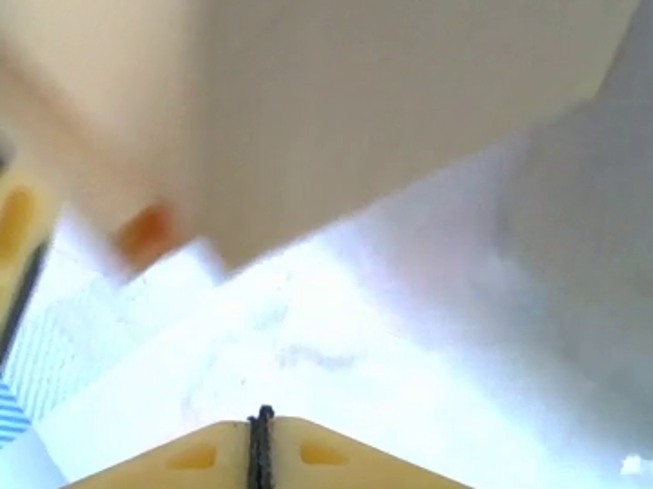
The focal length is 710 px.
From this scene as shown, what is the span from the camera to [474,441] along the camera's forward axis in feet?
0.366

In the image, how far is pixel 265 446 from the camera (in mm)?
81

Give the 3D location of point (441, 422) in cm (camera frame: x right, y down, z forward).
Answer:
(1.8, 2.7, 11.6)

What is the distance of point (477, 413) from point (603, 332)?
31 millimetres

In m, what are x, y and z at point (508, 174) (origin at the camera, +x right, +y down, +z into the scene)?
(0.019, -0.008, 0.078)

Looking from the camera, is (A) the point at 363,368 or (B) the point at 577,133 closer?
(B) the point at 577,133

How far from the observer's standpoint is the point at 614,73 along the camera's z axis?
0.209 feet

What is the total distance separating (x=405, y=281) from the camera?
0.102 m

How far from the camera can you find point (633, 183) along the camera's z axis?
0.225 ft

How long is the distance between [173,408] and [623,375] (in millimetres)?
170

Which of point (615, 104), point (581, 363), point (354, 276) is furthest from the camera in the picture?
point (354, 276)

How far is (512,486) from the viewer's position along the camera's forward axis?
4.37 inches

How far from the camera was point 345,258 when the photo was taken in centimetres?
11.0

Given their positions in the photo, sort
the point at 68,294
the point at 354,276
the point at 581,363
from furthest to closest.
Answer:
1. the point at 68,294
2. the point at 354,276
3. the point at 581,363

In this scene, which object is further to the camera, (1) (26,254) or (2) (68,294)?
(2) (68,294)

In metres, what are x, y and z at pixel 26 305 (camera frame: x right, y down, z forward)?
(-0.042, 0.009, 0.097)

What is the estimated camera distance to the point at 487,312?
9.3cm

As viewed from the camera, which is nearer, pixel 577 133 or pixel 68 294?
pixel 577 133

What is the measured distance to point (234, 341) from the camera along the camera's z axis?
0.159 meters

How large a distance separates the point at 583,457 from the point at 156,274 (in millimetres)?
110

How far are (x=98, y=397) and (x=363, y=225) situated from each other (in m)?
0.246

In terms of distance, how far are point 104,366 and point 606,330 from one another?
0.739 ft
